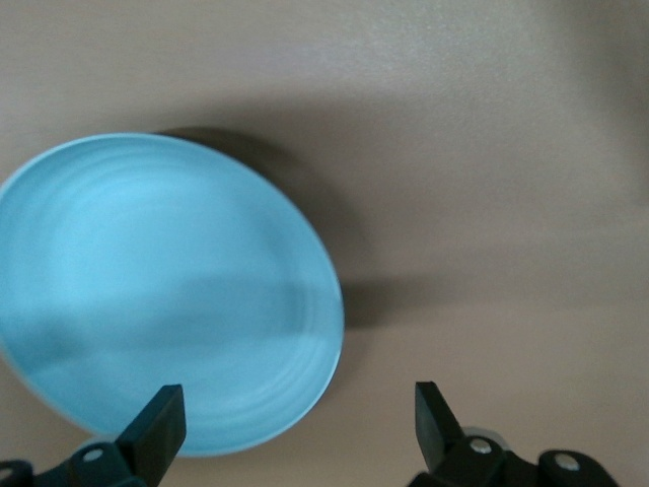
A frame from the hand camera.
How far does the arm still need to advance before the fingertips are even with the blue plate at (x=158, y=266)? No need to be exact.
7 centimeters.
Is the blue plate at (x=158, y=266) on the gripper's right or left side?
Left.
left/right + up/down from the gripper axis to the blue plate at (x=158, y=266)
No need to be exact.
9 centimeters to the left, 4 centimeters up.
